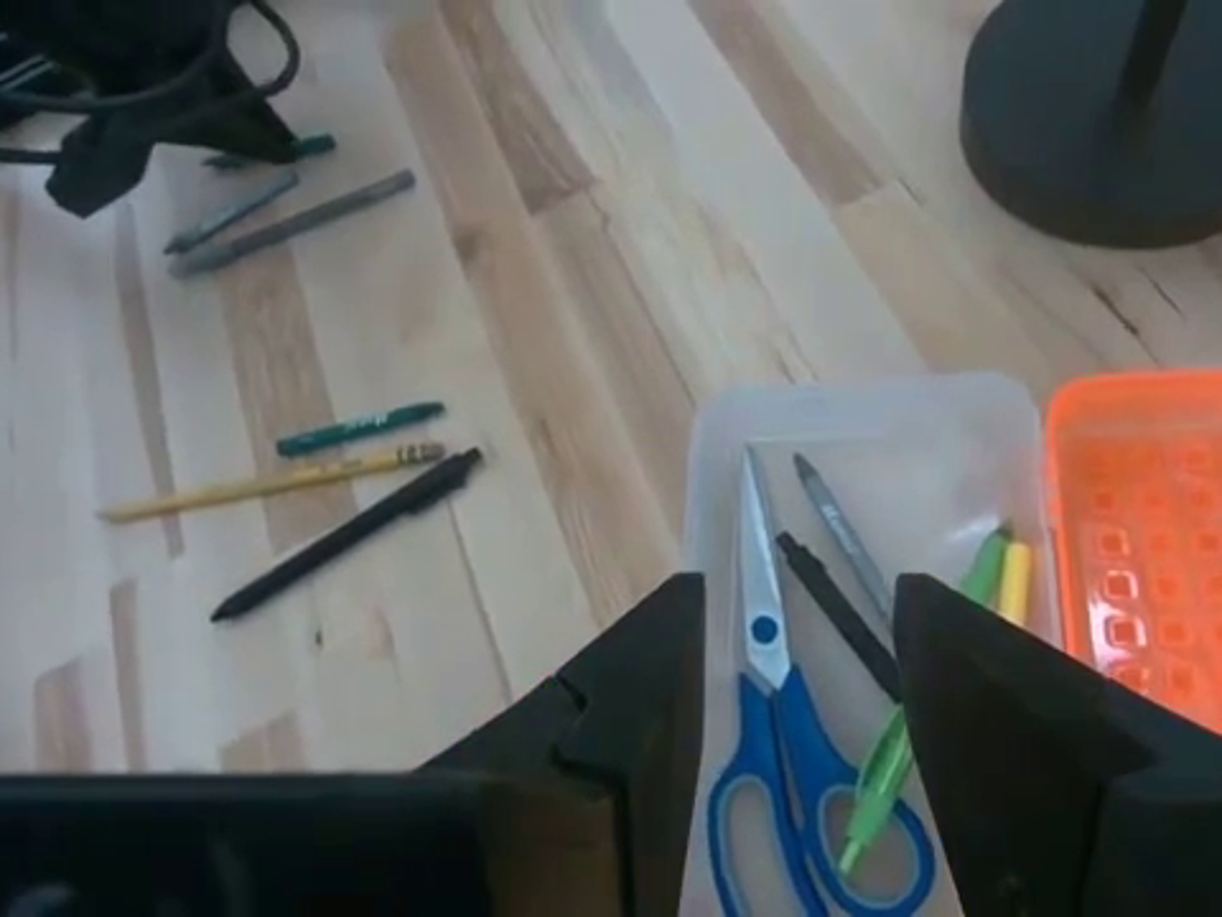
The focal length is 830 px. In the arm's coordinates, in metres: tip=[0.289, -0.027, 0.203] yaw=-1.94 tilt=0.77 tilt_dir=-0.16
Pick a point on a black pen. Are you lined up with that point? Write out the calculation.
Black pen: at (836, 612)
Where the gripper would land, going straight down: (866, 735)
Error right in the image ≈ -0.009 m
Error up in the image ≈ 0.045 m
Image right, in the arm's axes = (cos(yaw), sin(yaw)) = (cos(-1.94), sin(-1.94)) = (-0.361, -0.933)
Image up, in the arm's axes = (-sin(yaw), cos(yaw)) = (0.933, -0.361)
Move = error right × image right + error up × image up = -0.009 × (-0.361, -0.933) + 0.045 × (0.933, -0.361) = (0.045, -0.008) m
Goal = tip + move = (0.289, -0.027) + (0.045, -0.008) = (0.334, -0.035) m
Distance to move = √(0.045² + (-0.008)²) = 0.046 m
Lined up (within 0.02 m)? 0.046 ≥ 0.02, so no
